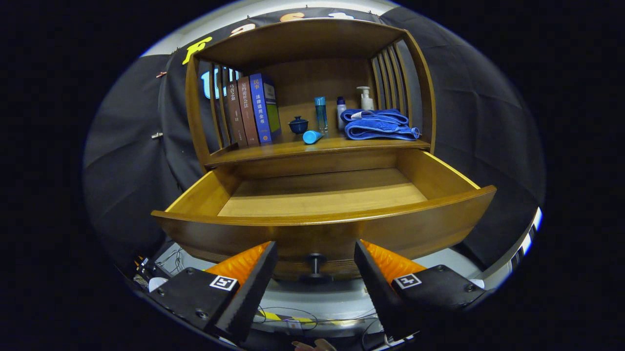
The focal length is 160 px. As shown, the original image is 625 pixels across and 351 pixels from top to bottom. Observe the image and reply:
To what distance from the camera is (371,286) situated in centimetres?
8.0

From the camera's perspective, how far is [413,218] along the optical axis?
5.00 inches

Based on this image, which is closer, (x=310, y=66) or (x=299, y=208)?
(x=299, y=208)

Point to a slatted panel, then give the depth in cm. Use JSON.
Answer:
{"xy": [391, 80], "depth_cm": 36.7}

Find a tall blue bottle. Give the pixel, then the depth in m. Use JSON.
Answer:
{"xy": [321, 113], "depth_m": 0.508}

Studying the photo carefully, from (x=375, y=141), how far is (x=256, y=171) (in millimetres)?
355

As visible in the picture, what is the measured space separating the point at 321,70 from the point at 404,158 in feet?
1.649

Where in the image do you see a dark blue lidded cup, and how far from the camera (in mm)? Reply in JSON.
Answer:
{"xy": [298, 124], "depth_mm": 508}

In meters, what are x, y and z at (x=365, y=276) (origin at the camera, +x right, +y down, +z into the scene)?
(0.037, 0.080, 0.095)

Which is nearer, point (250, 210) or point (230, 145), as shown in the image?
point (250, 210)

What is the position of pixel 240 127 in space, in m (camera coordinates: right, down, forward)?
(-0.251, -0.207, 0.463)

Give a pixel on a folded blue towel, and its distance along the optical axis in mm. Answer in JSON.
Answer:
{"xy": [378, 124], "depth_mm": 322}

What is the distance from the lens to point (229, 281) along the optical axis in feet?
0.208

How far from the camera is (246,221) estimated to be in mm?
138

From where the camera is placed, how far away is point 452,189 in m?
0.205

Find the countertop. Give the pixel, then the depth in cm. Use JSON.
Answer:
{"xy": [273, 150], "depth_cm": 35.5}

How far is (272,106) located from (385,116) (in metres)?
0.401

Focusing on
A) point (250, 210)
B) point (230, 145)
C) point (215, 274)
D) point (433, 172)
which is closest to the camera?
point (215, 274)

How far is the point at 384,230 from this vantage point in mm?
133

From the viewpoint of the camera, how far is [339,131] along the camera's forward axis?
1.630 feet

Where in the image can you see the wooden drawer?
[337,229]

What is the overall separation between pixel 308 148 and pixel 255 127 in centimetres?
25.9

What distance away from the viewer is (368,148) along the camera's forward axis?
298mm
